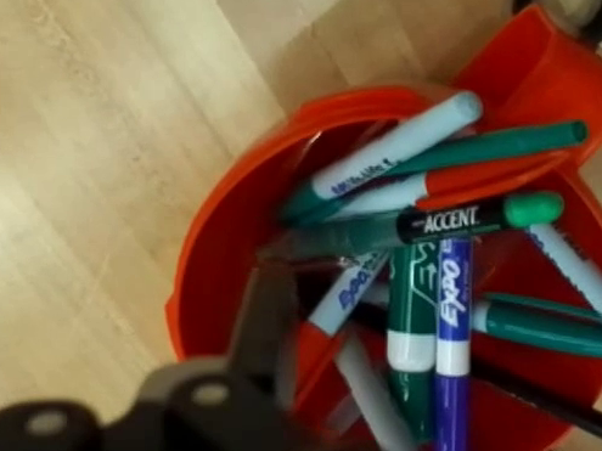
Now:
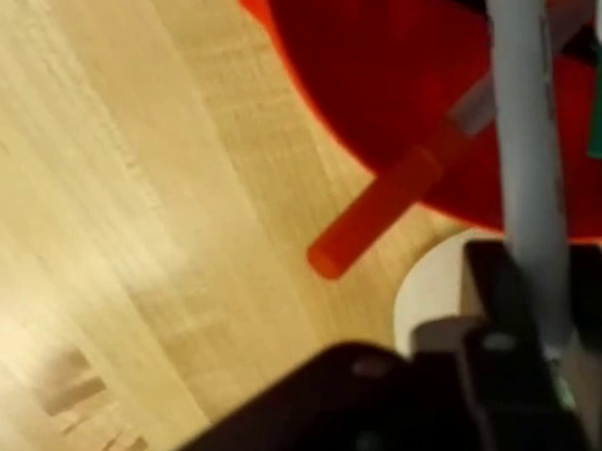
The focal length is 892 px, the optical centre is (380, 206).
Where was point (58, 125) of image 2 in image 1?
hidden
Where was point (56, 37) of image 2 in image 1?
[143, 346]
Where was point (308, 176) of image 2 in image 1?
hidden
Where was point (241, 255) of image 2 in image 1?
out of view
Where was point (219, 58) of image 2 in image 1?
hidden
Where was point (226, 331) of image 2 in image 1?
out of view
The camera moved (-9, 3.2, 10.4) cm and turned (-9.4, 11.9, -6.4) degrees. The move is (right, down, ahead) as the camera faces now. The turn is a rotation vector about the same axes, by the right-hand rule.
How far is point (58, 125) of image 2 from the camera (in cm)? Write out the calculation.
Match in image 1: hidden, so can't triangulate
Estimated depth ≈ 27.3 cm
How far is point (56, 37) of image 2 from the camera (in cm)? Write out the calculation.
Match in image 1: (143, 346)
Lens distortion: small
With the camera's turn undone = (143, 346) rotated by (9.4, -11.9, 6.4) degrees = (-74, 164)
Disparity in x = -74 - 56 = -130 px
Pixels from centre = -74 - 380 = -454 px
Depth = (focal length * move right - pixels from centre * move ahead) / disparity = (892 * (-9) - (-454) * 10.4) / (-130) = (-8028 - (-4721.6)) / (-130) = -3306.4 / (-130) = 25.4 cm
